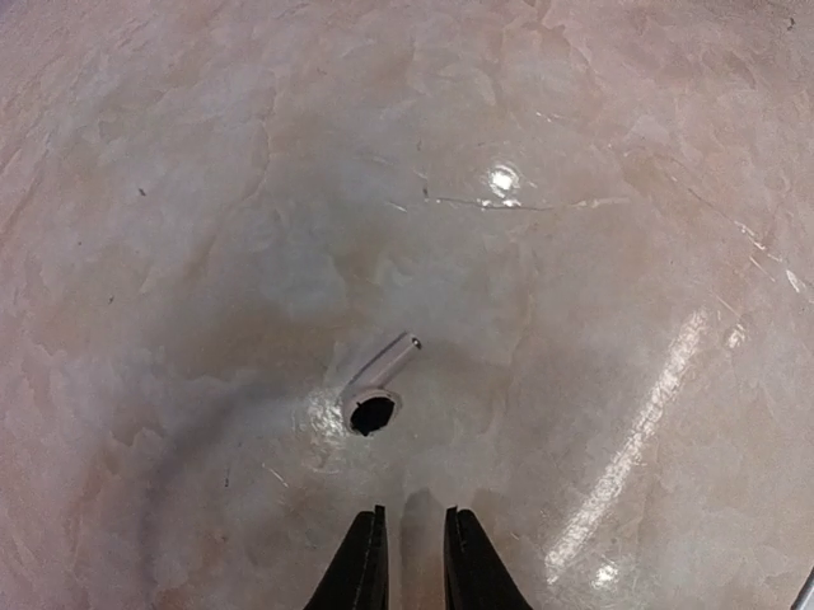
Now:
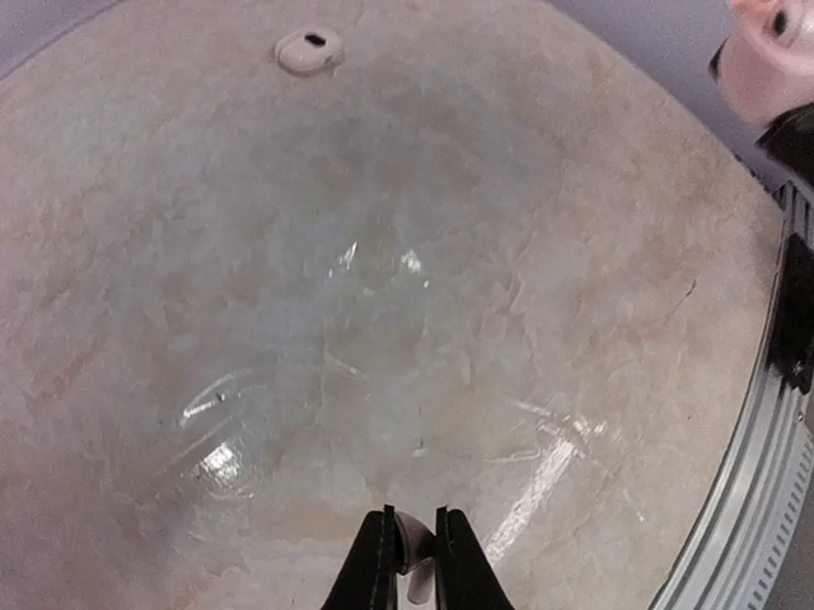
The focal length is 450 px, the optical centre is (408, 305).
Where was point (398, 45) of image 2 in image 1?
out of view
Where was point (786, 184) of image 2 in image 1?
out of view
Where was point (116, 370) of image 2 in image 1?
[48, 219]
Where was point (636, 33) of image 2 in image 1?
out of view
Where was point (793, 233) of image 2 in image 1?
out of view
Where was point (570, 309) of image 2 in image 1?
[624, 40]
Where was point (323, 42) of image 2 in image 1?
out of view
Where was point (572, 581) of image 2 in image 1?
[725, 451]
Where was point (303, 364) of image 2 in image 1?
[243, 143]
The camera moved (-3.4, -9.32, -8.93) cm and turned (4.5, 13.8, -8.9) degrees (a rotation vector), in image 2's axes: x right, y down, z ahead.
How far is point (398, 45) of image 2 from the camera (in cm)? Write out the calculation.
Match in image 1: out of view, so can't triangulate
Estimated depth ≈ 32.9 cm
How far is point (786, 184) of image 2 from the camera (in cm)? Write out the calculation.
Match in image 1: out of view, so can't triangulate
Estimated depth ≈ 40.7 cm
